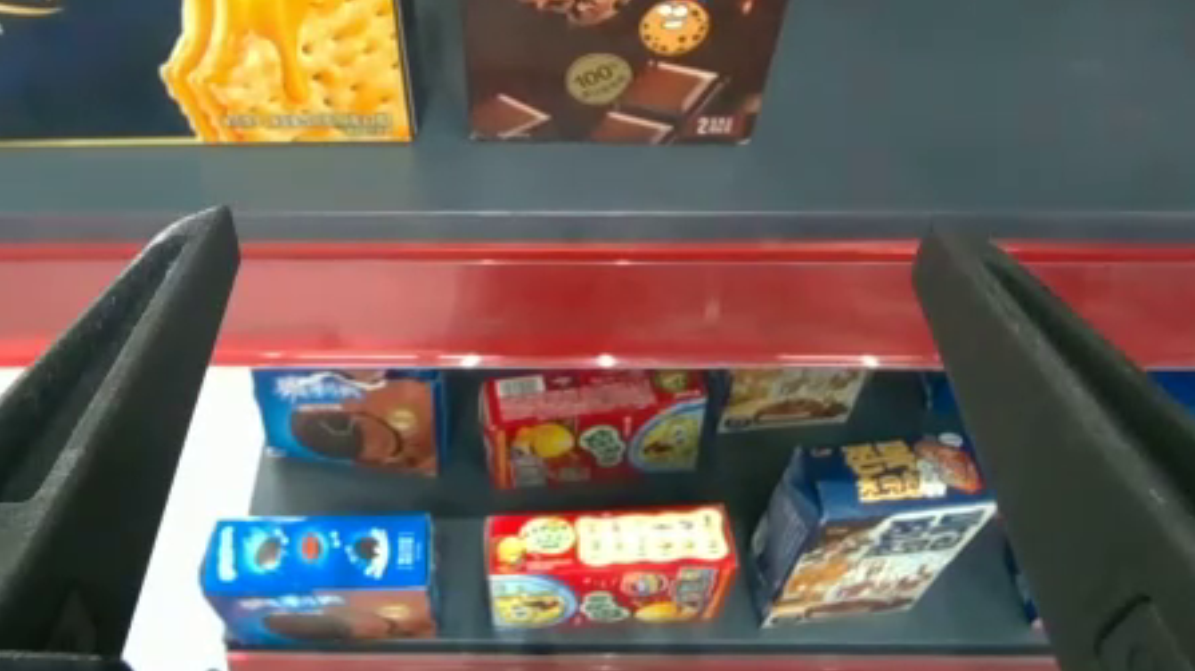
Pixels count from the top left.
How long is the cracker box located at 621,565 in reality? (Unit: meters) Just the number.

0.150

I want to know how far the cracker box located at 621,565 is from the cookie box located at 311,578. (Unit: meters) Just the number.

0.190

